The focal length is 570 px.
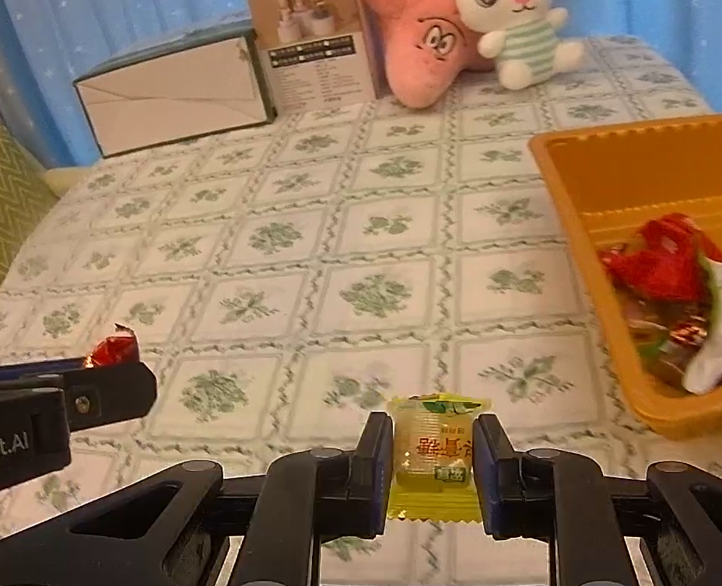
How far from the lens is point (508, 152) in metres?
0.524

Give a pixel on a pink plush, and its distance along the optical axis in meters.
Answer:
(422, 43), 0.642 meters

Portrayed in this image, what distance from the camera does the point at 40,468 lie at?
0.355 ft

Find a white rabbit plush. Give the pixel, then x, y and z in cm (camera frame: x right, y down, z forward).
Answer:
(516,12), at (16.8, -31.7, 58.6)

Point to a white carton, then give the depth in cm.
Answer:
[173,106], 72.0 cm

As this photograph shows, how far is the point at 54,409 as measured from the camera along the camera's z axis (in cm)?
11.8

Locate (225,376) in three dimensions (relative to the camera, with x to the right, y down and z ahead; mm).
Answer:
(-95, 57, 395)

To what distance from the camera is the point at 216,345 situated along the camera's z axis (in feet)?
1.381

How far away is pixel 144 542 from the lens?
2.66 inches

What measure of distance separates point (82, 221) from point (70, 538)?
25.75 inches

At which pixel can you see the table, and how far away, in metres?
[294, 249], 0.492 metres

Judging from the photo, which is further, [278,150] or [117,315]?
[278,150]

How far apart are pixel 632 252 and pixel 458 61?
0.390m

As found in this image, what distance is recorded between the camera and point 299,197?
0.552m

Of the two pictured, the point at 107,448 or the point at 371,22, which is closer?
the point at 107,448

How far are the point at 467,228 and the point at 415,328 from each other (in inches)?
4.45

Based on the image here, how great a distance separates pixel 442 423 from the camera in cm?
13.2

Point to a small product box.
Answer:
[317,43]

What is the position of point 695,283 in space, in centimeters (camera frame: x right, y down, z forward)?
(19.5, -0.6, 30.3)

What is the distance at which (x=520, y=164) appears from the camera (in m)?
0.505

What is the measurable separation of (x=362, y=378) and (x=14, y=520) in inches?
10.55

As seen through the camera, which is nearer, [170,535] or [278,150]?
[170,535]

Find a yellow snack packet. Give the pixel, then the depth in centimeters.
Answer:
(436, 451), 12.6 centimeters
